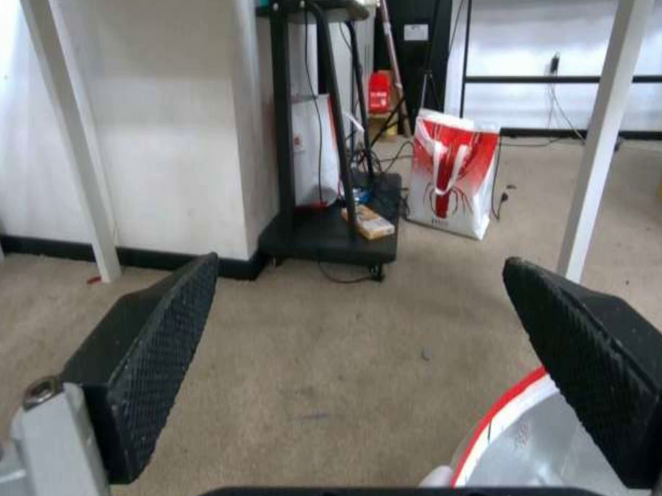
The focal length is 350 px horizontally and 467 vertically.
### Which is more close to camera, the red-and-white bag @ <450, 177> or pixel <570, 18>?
The red-and-white bag @ <450, 177>.

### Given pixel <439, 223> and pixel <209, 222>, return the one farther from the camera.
Pixel <439, 223>.

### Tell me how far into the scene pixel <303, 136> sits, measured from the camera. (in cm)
107.1 cm.

